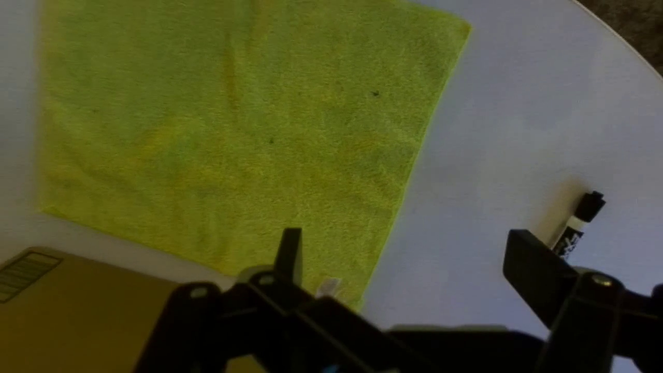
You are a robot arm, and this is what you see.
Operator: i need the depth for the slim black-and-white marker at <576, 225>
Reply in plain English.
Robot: I'd say 37.9 cm.
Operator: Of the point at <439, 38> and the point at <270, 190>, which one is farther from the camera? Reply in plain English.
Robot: Farther: the point at <270, 190>
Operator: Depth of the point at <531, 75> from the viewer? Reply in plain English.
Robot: 33.2 cm, roughly.
